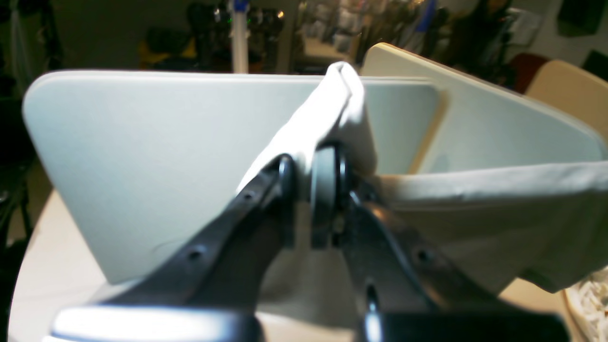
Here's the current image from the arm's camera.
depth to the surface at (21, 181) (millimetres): 686
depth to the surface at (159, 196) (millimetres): 467
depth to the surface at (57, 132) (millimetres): 350
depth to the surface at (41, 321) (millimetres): 490
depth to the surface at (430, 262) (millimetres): 61
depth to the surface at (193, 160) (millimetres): 447
